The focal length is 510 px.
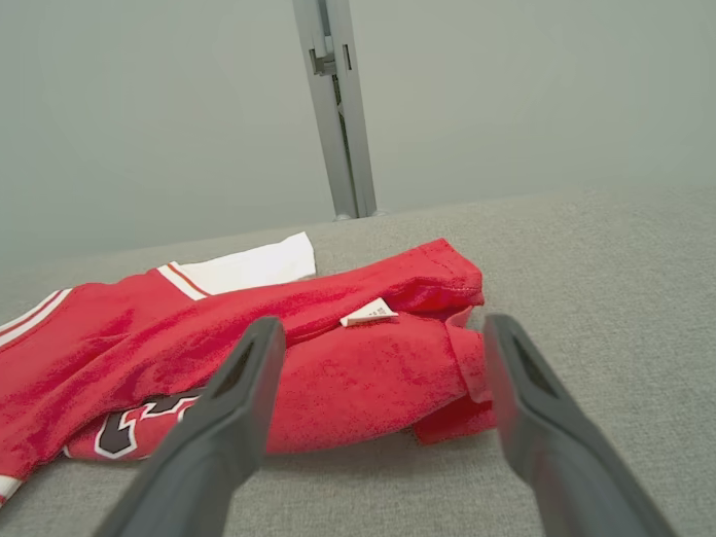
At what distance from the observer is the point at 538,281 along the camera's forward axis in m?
0.355

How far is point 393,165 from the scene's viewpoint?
2.753ft

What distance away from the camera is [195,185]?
34.26 inches

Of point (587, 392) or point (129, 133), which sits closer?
point (587, 392)

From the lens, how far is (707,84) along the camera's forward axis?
751 mm

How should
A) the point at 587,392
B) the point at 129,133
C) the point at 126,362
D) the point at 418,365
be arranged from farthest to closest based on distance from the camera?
1. the point at 129,133
2. the point at 126,362
3. the point at 587,392
4. the point at 418,365

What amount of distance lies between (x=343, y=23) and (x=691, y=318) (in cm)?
62.8

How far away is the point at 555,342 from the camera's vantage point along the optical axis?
11.66 inches

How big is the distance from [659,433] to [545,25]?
665 millimetres

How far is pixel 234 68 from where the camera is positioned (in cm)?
78.3

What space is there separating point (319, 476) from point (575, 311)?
190mm

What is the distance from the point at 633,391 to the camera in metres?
0.257

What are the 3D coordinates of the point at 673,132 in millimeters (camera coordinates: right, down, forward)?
(493, -212, 787)

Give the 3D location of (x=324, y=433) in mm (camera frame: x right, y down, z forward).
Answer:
(-15, 75, 226)

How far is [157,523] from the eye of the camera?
0.062m

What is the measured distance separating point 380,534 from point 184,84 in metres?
0.757

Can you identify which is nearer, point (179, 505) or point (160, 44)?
point (179, 505)

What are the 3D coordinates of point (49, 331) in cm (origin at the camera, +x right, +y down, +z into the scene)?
(-23.2, 4.8, 38.0)

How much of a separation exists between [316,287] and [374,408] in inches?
4.76

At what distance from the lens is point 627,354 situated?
0.280m

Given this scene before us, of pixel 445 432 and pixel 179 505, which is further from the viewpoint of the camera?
pixel 445 432

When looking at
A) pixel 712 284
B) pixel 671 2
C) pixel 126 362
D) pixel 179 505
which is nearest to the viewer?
pixel 179 505

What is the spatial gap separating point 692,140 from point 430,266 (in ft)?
2.354
